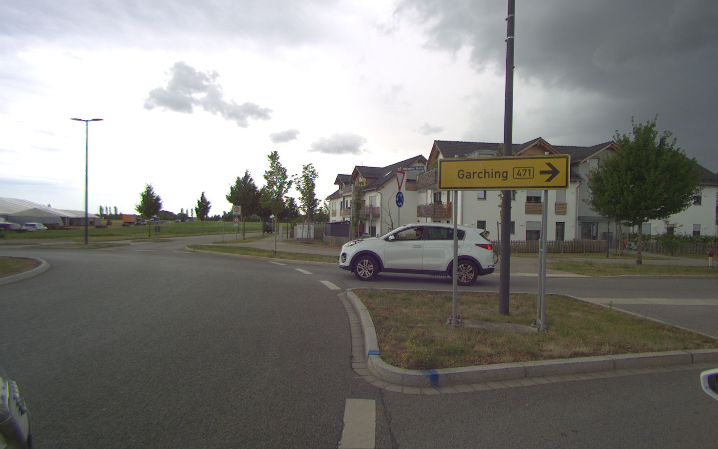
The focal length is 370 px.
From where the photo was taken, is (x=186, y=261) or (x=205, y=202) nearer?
(x=186, y=261)

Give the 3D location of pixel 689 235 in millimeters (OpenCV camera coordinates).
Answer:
(27075, 702, 30412)

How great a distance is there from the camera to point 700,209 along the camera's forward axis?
115 feet

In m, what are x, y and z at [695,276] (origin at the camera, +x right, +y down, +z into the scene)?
(11.47, 1.62, 12.65)

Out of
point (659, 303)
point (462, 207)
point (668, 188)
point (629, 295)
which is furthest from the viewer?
point (462, 207)

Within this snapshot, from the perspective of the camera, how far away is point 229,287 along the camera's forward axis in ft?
26.5

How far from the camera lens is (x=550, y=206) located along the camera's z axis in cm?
3316

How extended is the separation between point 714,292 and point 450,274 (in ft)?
21.4

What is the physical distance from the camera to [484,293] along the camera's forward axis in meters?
7.81

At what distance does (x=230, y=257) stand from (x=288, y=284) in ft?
24.6

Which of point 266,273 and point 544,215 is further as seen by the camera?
point 544,215

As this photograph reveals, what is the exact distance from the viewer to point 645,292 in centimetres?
903

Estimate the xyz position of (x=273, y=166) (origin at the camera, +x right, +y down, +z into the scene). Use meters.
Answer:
(-4.75, -3.15, 19.91)

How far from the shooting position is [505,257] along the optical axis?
64.4 feet

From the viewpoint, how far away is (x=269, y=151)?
64.9 feet

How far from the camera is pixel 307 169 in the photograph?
3503 centimetres

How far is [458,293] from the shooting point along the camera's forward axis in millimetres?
7704

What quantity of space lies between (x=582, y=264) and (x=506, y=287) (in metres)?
8.22

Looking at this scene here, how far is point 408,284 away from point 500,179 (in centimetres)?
460

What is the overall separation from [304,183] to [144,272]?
24510 millimetres

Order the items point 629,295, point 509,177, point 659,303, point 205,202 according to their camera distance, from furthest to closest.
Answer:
point 205,202, point 629,295, point 659,303, point 509,177

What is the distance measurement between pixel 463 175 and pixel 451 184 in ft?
0.71

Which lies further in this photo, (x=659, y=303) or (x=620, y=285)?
(x=620, y=285)
